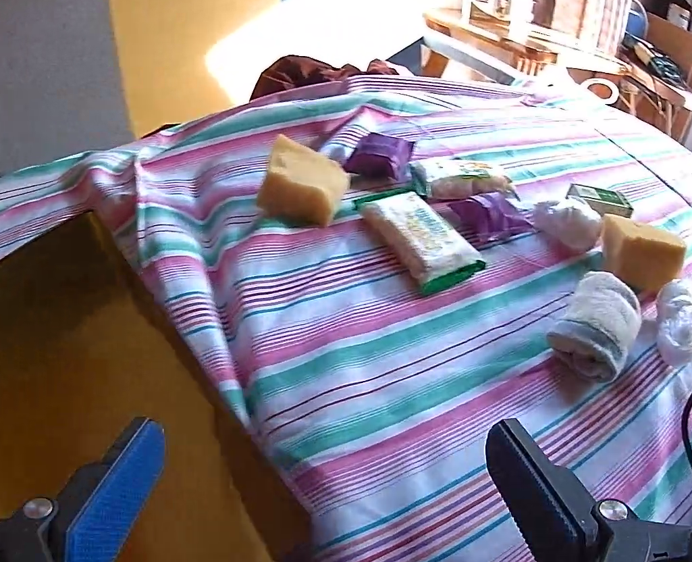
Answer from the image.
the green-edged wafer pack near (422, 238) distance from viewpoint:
30 cm.
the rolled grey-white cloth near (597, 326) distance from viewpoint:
23 cm.
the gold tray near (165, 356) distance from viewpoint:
25 cm.
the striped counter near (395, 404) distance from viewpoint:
23 cm.
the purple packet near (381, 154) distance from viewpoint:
38 cm.
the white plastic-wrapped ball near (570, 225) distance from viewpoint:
33 cm.
